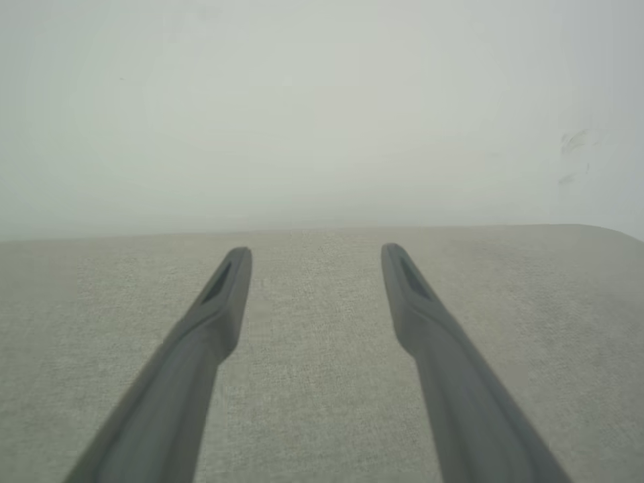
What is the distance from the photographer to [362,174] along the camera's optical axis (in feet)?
2.051

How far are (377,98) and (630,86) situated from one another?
0.557 m

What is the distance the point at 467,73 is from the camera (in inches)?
22.20

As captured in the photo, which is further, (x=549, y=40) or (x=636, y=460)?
(x=549, y=40)

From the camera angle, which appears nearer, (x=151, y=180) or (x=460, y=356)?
(x=460, y=356)

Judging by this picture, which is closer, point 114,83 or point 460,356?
point 460,356

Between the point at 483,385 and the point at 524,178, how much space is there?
77.5 cm

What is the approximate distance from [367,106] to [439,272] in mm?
331

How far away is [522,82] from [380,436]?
0.657 metres

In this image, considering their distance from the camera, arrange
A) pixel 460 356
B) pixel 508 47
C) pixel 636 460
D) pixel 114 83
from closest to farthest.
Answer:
pixel 460 356, pixel 636 460, pixel 114 83, pixel 508 47

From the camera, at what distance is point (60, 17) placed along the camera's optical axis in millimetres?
427

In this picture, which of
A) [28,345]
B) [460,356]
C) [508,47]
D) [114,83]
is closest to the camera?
[460,356]

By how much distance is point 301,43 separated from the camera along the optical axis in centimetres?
49.5

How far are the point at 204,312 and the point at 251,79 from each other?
51.7cm

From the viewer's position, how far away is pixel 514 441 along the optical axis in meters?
0.054

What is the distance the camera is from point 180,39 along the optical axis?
0.466m

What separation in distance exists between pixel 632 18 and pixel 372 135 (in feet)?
1.789

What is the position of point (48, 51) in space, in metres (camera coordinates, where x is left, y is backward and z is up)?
(0.380, -0.445, 0.263)

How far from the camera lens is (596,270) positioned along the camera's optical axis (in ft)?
1.335

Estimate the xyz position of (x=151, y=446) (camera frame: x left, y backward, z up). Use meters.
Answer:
(0.027, -0.053, -0.033)

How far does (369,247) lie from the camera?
1.375 ft

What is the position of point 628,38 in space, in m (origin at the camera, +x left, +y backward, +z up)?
(-0.591, -0.580, 0.392)

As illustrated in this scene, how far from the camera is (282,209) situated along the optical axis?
633 millimetres
